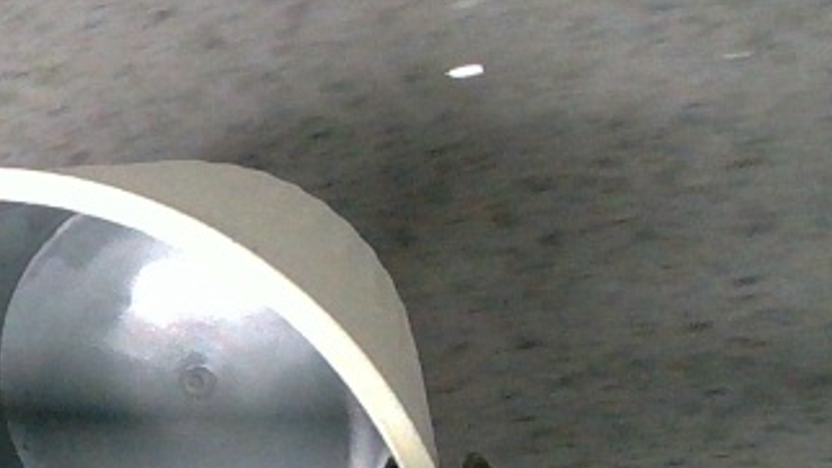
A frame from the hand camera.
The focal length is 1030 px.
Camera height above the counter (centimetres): 21.1
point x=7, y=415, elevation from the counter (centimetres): 5.6
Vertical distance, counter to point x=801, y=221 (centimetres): 0.0
